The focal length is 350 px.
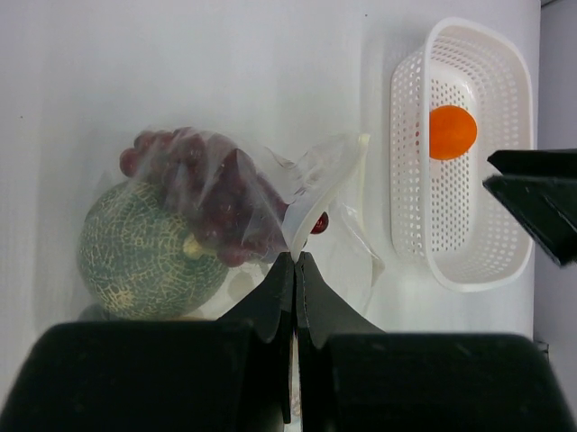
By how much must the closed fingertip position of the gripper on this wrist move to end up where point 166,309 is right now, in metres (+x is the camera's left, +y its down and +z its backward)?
(0.095, 0.049, -0.110)

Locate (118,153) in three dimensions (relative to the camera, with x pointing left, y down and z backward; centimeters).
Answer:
(16.7, -6.0, -33.4)

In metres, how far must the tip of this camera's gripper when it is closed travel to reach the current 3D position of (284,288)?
0.046

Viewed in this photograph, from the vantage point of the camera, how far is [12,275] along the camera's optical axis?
29.5 cm

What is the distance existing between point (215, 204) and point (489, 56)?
49.8 centimetres

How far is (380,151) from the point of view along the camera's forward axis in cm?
49.4

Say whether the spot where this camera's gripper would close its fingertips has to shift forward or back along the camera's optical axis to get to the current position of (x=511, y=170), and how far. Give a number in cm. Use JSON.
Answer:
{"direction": "forward", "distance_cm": 16.1}

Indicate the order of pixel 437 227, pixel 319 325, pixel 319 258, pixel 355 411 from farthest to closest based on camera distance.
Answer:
pixel 437 227 → pixel 319 258 → pixel 319 325 → pixel 355 411

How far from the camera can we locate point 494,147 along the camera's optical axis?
0.569m

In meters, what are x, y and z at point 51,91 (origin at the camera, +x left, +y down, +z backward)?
(0.214, -0.111, -0.309)

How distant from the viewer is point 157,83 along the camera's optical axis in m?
0.351

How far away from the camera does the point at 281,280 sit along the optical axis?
110 mm

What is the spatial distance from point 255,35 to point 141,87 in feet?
0.483

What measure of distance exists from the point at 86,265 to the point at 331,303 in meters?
0.226

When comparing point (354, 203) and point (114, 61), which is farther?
point (354, 203)

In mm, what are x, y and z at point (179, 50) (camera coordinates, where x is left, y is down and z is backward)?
(117, -172, -363)

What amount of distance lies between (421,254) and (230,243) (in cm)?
27.7

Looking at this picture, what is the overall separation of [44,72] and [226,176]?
0.203m

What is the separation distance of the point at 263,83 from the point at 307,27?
102mm

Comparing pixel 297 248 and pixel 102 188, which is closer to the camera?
pixel 297 248

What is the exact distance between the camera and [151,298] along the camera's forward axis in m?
0.253

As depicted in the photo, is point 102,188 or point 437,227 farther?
point 437,227

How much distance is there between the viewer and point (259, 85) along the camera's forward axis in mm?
405

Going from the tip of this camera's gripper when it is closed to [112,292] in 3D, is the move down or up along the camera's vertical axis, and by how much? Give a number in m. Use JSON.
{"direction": "down", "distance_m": 0.035}

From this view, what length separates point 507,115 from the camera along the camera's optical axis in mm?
554

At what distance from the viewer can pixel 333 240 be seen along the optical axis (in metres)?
0.454

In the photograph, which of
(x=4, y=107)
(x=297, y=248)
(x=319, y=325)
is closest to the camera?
(x=319, y=325)
